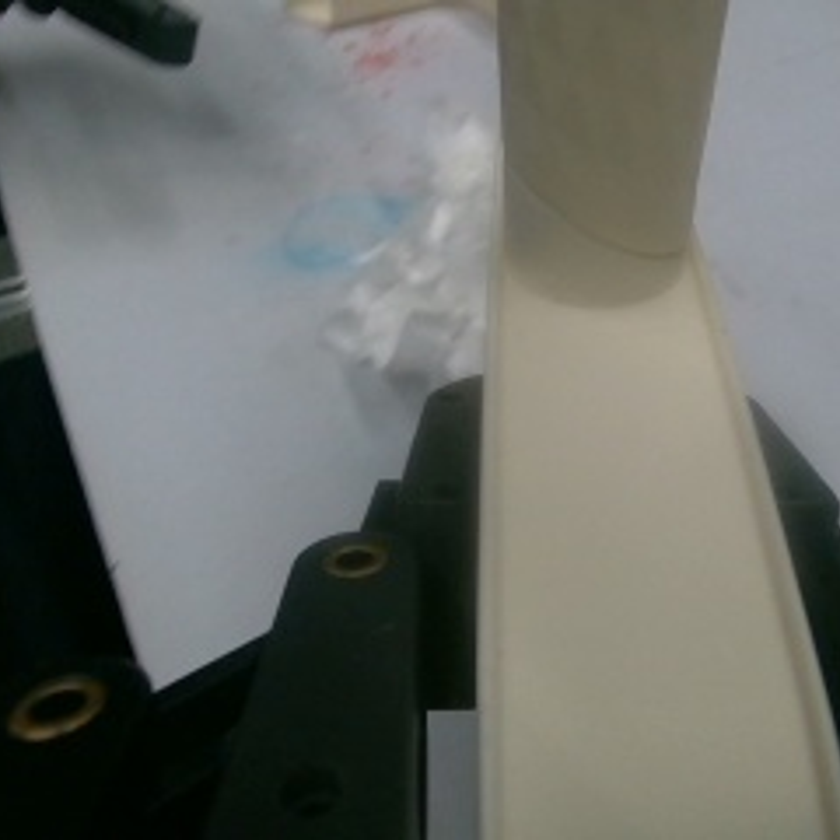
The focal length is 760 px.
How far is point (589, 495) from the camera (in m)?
0.08
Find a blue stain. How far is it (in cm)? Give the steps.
Position in the image: (341, 225)
Opposite edges: (281, 243), (401, 222)
Apparent size = sqrt((401 - 281)^2 + (243 - 222)^2) = 122 px
Actual size: about 4.3 cm
Distance = focal length * actual size / apparent size = 760 * 4.3 / 122 = 26.8 cm
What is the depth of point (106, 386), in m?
0.23
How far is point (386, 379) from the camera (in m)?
0.23
